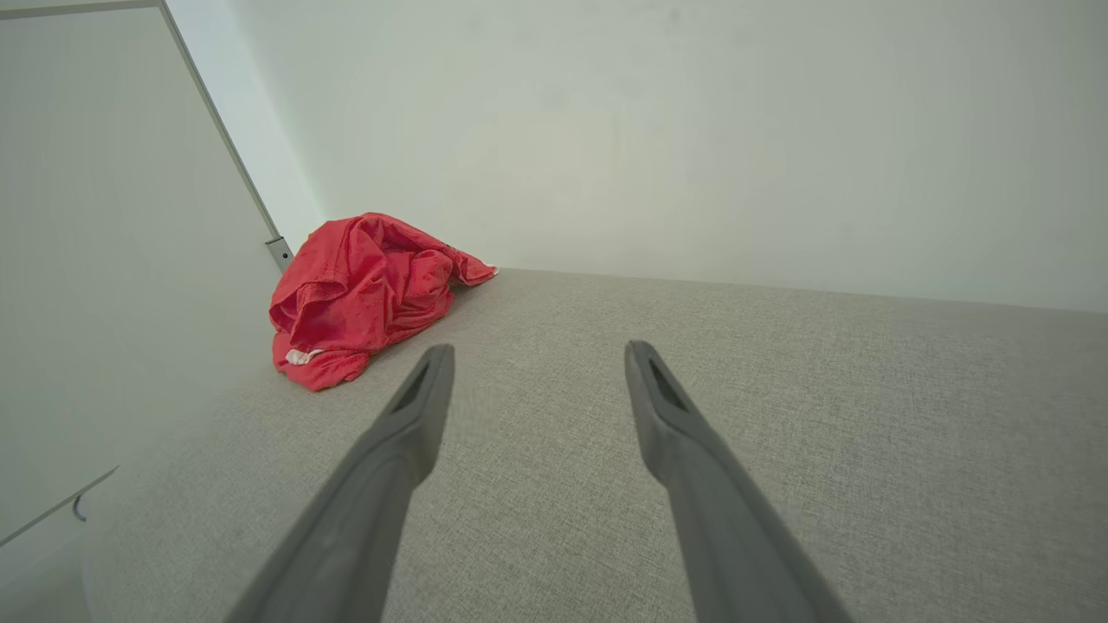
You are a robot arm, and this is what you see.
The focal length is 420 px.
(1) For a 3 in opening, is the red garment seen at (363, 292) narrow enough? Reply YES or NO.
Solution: NO
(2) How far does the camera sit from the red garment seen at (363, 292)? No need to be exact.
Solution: 0.37 m
